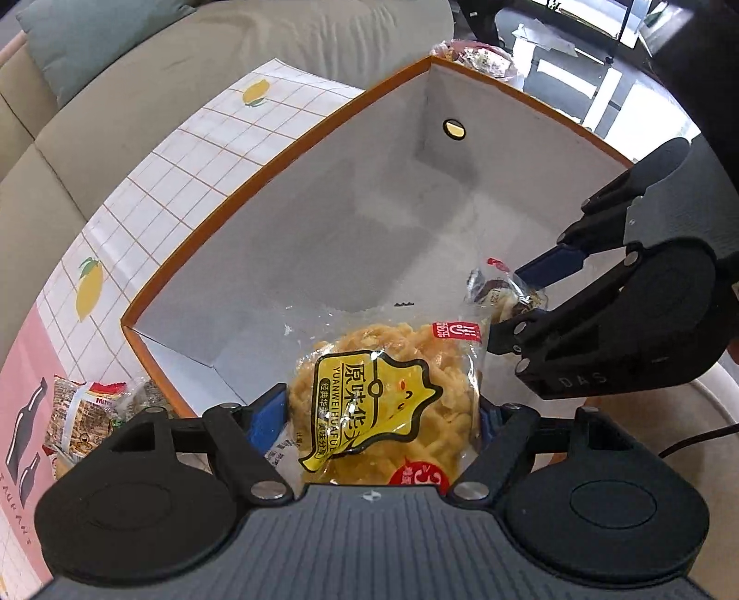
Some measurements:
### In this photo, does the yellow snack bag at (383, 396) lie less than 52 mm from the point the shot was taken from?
no

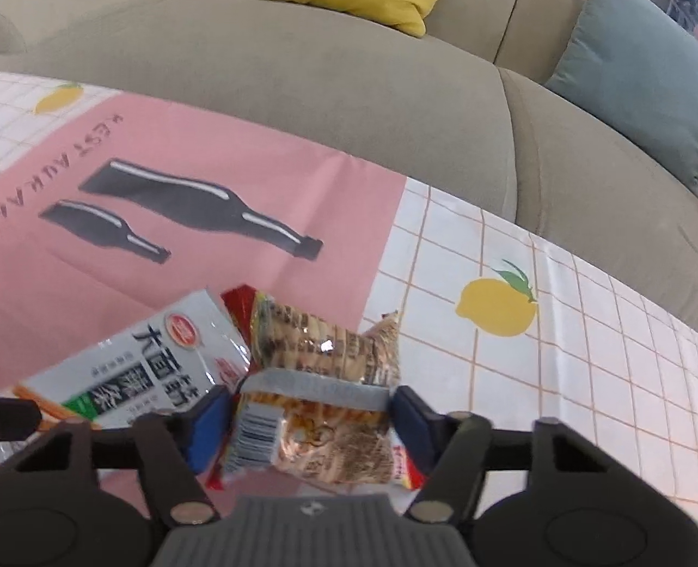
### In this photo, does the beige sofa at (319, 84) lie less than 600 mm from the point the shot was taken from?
yes

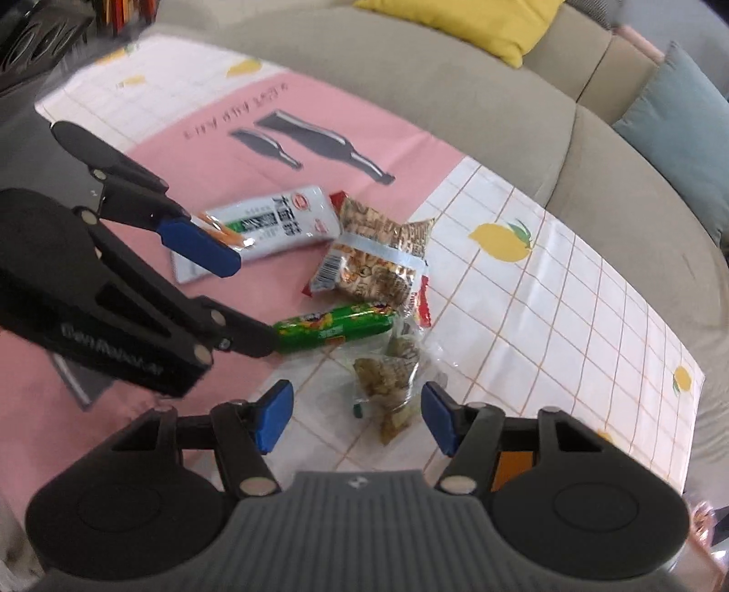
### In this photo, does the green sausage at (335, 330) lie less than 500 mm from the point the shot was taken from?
yes

